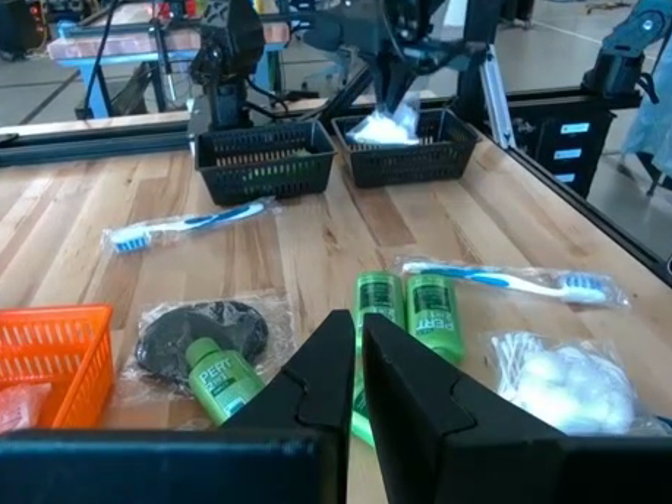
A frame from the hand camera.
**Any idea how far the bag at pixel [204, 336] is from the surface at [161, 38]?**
Looks like 143.5cm.

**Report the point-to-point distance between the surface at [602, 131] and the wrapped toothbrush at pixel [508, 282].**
I get 50.8cm.

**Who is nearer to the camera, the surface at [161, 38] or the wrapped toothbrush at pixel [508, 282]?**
The wrapped toothbrush at pixel [508, 282].

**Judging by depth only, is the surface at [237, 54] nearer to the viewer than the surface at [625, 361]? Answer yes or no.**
No

